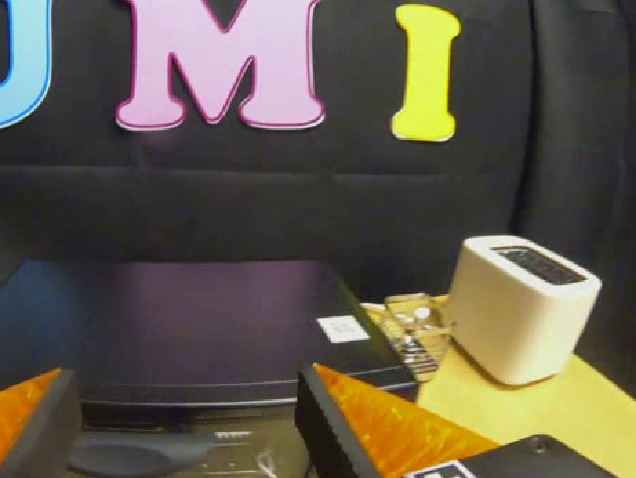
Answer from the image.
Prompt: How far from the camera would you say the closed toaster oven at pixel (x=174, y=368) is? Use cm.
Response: I'd estimate 26.9 cm.

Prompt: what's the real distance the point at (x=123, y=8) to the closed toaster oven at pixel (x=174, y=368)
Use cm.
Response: Best guess: 63.6 cm.

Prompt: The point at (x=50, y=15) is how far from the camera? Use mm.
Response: About 531 mm.

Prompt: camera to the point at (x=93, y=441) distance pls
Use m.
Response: Approximately 0.211 m.

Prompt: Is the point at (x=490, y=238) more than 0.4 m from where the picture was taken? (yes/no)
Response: yes

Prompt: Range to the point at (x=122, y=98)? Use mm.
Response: Maybe 631 mm.

